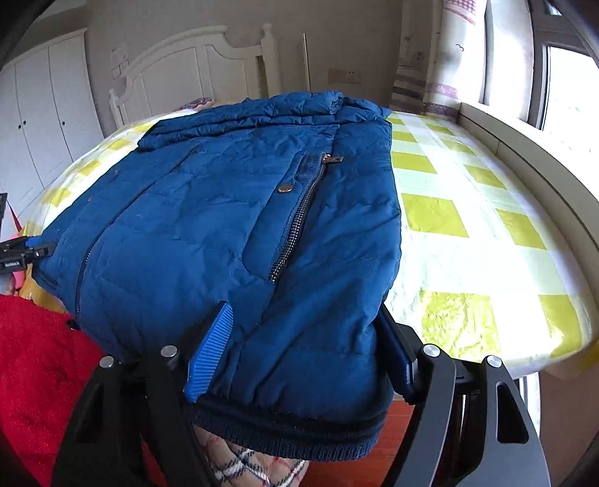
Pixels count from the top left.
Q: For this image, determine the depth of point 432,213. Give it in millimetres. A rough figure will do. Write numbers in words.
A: One hundred eighty-six millimetres
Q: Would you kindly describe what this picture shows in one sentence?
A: Black gripper jaws are at the lower edge of a blue quilted garment with a zipped pocket, lying on a bed with a yellow and white checked cover in a bedroom.
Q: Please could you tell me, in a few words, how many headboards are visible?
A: Just one headboard
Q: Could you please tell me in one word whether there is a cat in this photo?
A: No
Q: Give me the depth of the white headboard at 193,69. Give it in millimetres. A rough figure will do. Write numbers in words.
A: One thousand sixty-three millimetres
